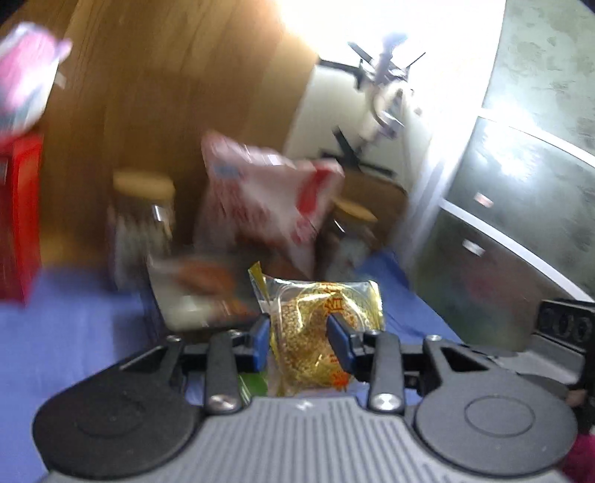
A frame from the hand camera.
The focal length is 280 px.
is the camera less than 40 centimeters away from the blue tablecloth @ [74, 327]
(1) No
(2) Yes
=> 2
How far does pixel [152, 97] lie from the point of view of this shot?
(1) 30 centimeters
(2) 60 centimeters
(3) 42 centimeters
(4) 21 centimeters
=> 1
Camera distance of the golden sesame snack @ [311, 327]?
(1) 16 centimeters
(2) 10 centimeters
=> 1
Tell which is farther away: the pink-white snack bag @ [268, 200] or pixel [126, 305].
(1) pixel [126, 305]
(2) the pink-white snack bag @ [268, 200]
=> 2
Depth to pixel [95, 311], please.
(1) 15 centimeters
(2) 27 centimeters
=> 2
